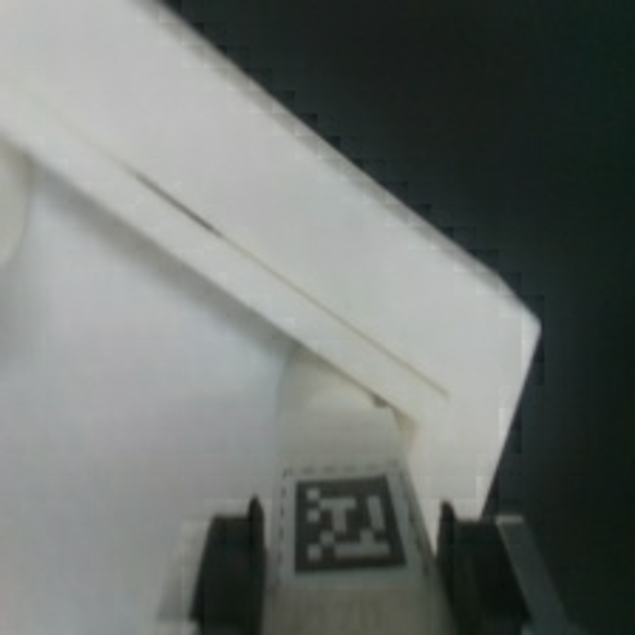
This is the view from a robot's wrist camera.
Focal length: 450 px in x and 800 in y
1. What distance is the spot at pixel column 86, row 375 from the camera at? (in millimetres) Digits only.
143
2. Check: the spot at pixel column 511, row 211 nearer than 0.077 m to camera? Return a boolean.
False
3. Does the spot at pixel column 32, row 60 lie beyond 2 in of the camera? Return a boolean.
True
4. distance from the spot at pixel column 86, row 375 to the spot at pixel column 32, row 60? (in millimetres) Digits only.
58
